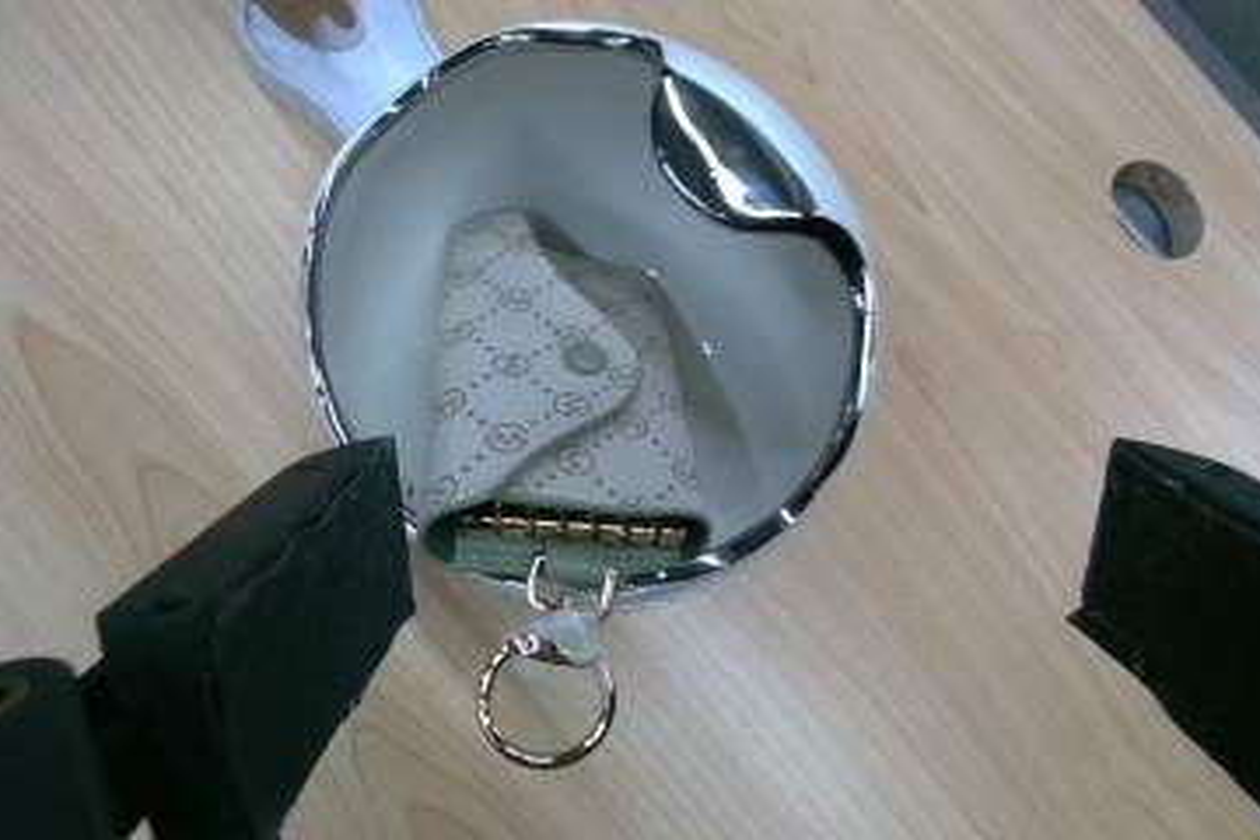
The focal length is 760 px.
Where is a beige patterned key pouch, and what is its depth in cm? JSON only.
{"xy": [561, 467], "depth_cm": 16.3}
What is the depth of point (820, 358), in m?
0.178
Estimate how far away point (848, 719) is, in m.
0.249
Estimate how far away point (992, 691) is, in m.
0.264
